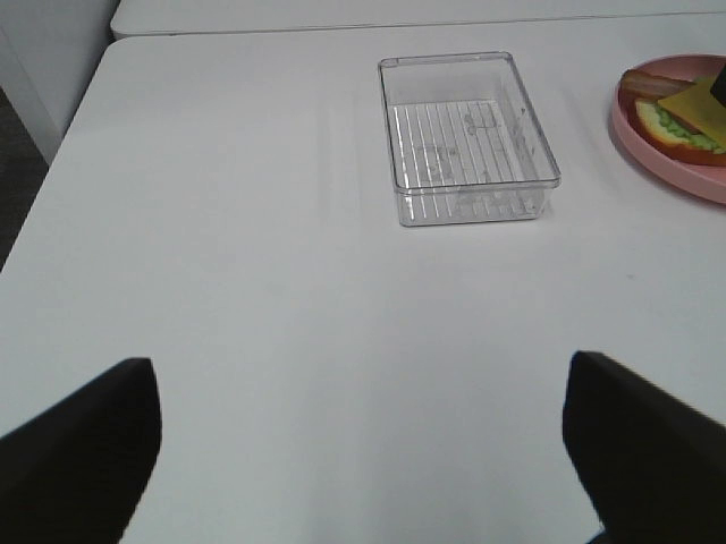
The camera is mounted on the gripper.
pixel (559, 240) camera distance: 467 millimeters
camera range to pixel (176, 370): 394 millimeters
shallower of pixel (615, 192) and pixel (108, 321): pixel (108, 321)
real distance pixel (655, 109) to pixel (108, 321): 514 millimeters
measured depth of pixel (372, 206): 496 millimeters
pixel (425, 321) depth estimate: 417 millimeters
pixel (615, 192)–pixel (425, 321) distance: 223 millimeters
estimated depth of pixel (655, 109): 533 millimeters
